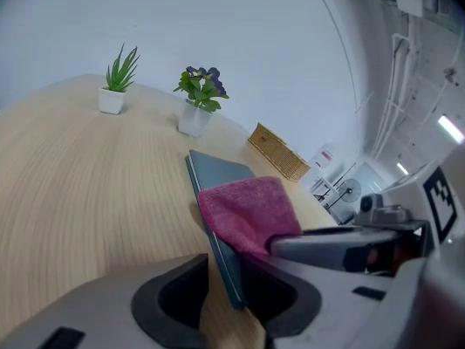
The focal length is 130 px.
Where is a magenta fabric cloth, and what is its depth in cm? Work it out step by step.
Position in the image: (247, 212)
Opposite edges: (211, 228), (292, 205)
Size in the image = √((292 - 211)² + (228 - 205)²) = 84 px
True size ≈ 7.7 cm
Depth = focal length · true size / size in the image = 130 · 7.7 / 84 = 11.9 cm
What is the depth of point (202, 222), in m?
0.143
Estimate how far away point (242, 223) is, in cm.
11.3
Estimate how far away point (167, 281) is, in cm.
5.6
